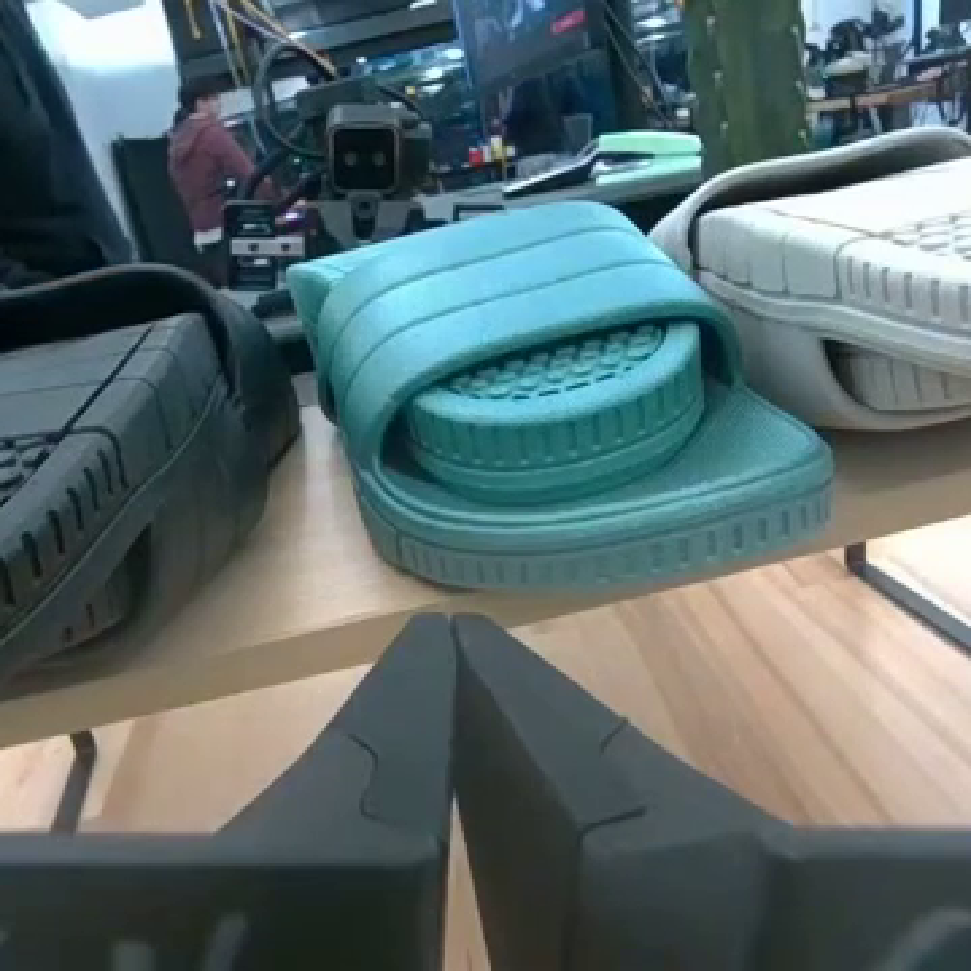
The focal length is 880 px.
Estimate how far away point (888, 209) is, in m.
0.199
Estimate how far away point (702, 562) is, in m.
0.173
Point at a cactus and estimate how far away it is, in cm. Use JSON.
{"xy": [751, 138], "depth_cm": 55.2}
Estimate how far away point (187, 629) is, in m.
0.217
